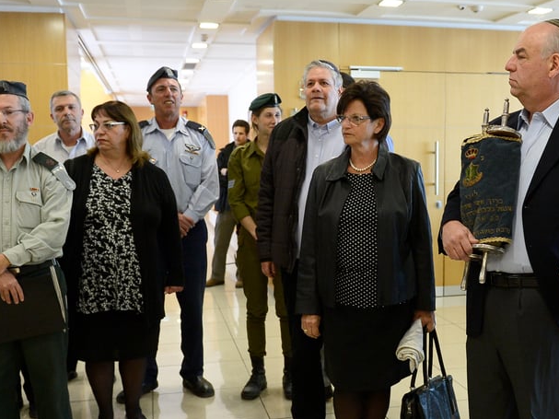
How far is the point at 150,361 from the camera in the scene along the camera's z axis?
440cm

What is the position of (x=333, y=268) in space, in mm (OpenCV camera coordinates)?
(223, 240, 2816)

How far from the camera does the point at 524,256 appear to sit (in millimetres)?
2232

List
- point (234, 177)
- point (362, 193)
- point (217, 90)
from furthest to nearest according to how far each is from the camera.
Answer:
point (217, 90) → point (234, 177) → point (362, 193)

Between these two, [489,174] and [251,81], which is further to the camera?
[251,81]

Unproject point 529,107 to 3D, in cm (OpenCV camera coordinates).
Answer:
(85, -35, 231)

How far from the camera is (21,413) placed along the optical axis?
420 centimetres

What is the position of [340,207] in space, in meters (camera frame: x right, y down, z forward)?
(0.25, -0.01, 2.83)

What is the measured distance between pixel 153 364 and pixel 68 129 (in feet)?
5.15

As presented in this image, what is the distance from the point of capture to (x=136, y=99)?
2090cm

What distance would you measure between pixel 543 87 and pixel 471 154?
0.33 m

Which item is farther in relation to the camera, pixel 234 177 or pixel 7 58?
pixel 7 58

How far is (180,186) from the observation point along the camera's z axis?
4346mm

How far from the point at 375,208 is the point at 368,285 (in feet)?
1.02

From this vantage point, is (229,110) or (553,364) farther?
(229,110)

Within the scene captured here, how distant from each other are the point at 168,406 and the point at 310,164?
1720 millimetres

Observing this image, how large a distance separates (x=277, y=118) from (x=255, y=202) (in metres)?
0.62

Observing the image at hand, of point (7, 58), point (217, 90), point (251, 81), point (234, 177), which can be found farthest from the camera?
point (217, 90)

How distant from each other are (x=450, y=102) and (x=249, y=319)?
4693 mm

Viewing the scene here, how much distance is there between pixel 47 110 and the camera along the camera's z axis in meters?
7.71

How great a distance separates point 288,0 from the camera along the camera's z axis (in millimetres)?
7089

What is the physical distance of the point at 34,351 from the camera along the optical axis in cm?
314

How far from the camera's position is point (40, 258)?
3.04 metres
